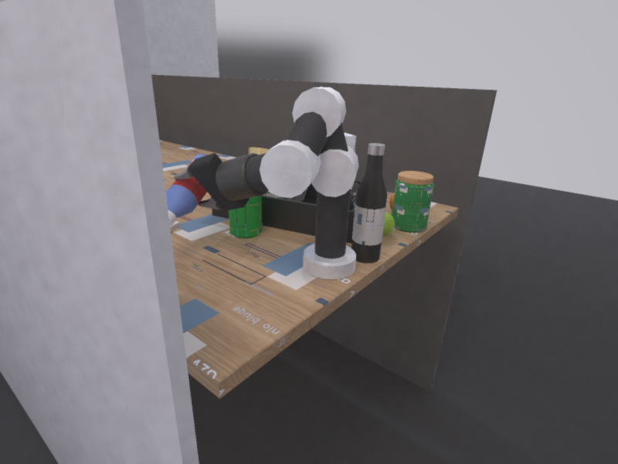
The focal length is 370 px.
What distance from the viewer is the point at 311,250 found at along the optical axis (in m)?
0.702

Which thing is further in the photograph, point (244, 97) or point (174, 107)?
point (174, 107)

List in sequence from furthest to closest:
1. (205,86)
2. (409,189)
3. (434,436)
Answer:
1. (205,86)
2. (434,436)
3. (409,189)

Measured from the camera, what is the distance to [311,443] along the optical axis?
1232 mm

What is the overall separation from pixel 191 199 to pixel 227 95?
118.0cm

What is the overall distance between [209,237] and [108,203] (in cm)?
49.6

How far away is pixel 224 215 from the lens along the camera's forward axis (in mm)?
942

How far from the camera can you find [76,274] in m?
0.462

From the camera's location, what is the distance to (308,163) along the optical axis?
0.512 metres

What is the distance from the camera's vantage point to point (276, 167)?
523 mm

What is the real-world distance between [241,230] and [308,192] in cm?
34.6

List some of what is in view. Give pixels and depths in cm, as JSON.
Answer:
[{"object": "bottle", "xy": [370, 208], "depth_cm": 69.3}, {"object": "jar", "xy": [412, 201], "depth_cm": 85.9}]

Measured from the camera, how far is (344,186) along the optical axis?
0.605 meters

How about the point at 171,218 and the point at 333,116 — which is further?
the point at 171,218

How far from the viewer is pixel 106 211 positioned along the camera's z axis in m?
0.347

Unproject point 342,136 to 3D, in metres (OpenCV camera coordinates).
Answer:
(0.056, -0.158, 0.605)

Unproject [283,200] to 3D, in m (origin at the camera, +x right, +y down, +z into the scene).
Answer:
(-0.061, -0.073, 0.857)

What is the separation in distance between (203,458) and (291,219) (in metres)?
0.866
